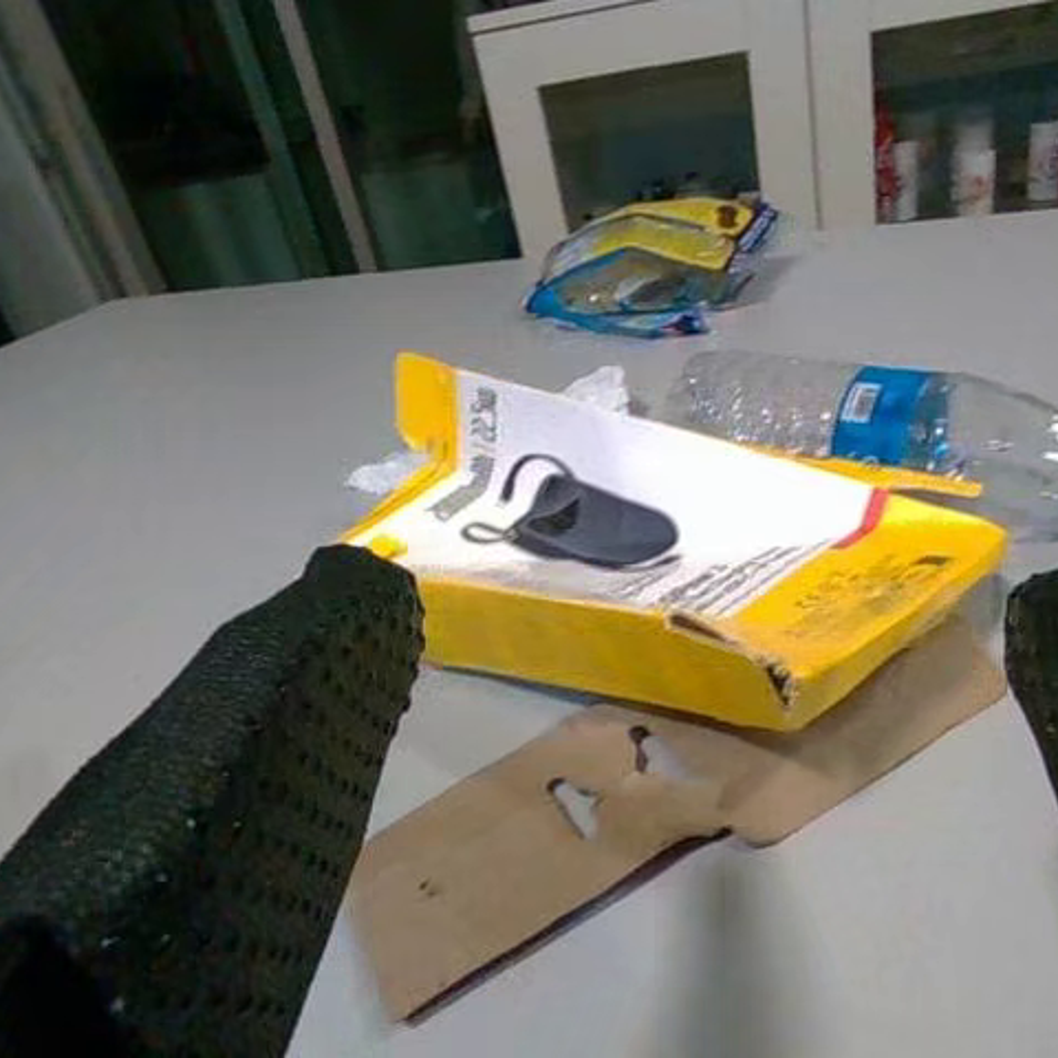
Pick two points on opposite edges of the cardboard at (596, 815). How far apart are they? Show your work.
Real span ≈ 15.9 cm
Endpoints: (361, 928), (971, 637)
Span in the image = sqrt((971 - 361)^2 + (928 - 637)^2) = 676 px
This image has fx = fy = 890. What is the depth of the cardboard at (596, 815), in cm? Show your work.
Depth = focal length * real span / span in the image = 890 * 15.9 / 676 = 20.9 cm
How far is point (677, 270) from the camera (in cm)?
50.6
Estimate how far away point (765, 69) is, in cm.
91.0
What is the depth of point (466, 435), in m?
0.314
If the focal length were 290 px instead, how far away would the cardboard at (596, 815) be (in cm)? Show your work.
Depth = focal length * real span / span in the image = 290 * 15.9 / 676 = 6.8 cm
